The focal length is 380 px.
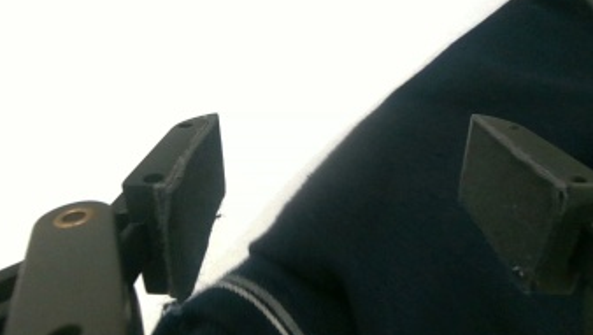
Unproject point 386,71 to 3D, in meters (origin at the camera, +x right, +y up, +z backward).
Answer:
(0.064, 0.068, -0.267)

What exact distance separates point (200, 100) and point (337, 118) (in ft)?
0.29

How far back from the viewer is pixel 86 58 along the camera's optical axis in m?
0.27

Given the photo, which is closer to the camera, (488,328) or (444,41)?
(488,328)

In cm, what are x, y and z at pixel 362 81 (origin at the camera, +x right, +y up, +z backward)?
(4.6, 5.9, -26.2)

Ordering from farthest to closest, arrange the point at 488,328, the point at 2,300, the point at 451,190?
the point at 451,190, the point at 488,328, the point at 2,300

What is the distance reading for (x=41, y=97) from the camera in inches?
9.95

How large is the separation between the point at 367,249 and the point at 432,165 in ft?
0.20

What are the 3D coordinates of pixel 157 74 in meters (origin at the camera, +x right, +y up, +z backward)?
(-0.093, 0.063, -0.263)

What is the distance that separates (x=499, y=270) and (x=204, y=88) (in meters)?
0.20

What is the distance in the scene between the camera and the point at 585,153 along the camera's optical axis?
8.28 inches

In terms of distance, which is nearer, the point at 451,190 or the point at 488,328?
the point at 488,328

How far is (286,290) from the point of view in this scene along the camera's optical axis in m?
0.16

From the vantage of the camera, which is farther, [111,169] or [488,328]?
[111,169]

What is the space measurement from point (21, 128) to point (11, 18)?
0.349 feet

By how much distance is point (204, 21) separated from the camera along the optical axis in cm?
29.0

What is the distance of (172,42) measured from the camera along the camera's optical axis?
27.9 centimetres

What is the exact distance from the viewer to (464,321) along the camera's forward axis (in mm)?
159

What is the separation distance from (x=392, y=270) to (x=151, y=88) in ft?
0.63

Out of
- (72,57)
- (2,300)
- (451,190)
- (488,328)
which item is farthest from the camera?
(72,57)

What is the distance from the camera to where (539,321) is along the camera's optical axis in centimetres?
15.9

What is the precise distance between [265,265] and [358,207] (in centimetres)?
5.5

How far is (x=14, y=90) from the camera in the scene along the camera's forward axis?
255 mm
